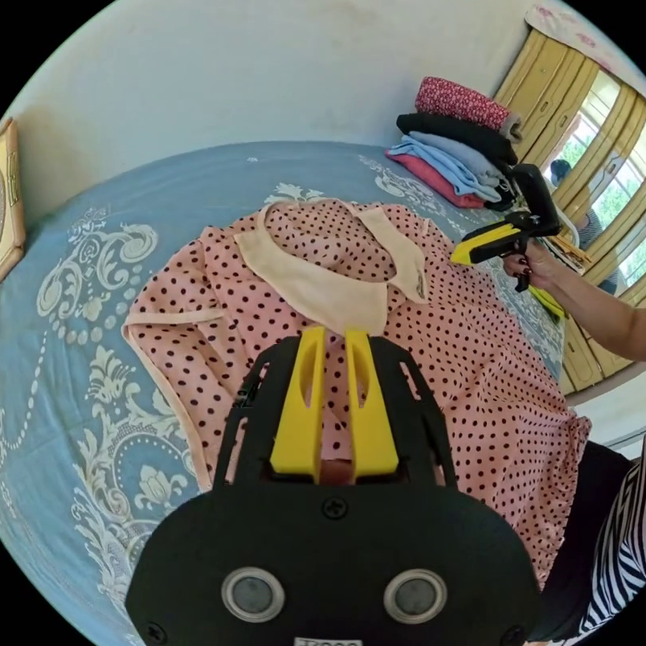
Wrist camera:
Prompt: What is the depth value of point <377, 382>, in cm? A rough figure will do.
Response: about 9 cm

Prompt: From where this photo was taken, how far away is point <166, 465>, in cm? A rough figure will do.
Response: about 14 cm

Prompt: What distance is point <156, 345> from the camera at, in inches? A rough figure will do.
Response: about 7 in

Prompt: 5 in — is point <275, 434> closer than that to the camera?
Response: yep

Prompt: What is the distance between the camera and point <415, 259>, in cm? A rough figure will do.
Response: about 34 cm

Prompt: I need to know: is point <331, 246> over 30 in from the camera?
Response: nope

